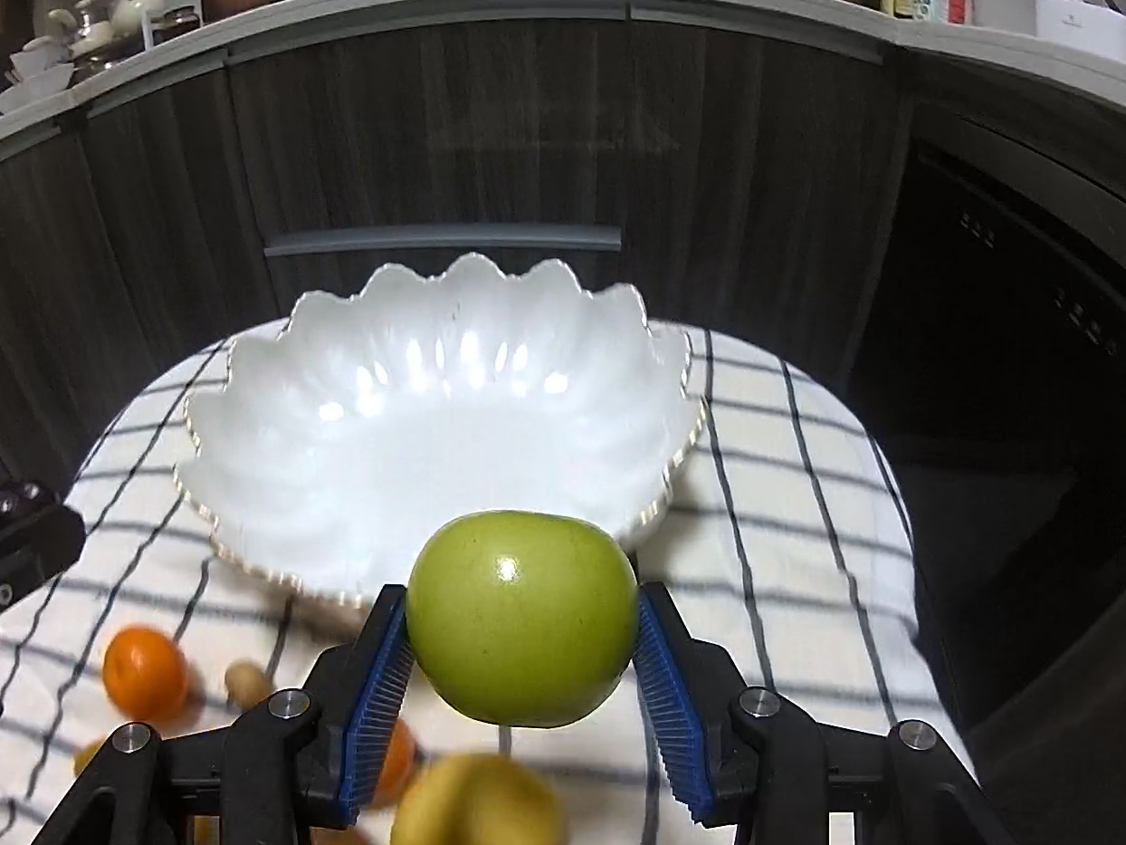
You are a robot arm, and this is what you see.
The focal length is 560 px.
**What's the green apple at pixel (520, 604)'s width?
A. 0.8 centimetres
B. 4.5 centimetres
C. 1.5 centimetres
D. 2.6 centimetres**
B

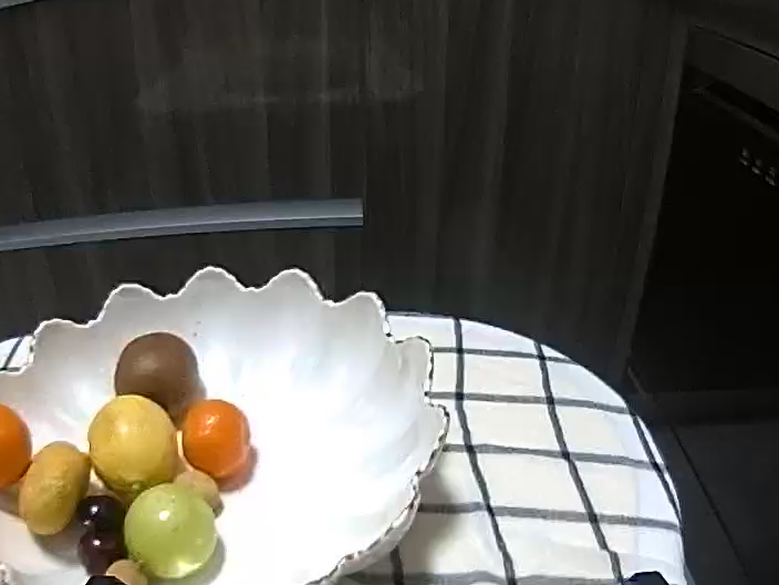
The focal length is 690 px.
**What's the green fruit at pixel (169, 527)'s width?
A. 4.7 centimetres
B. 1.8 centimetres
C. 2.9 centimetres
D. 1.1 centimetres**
A

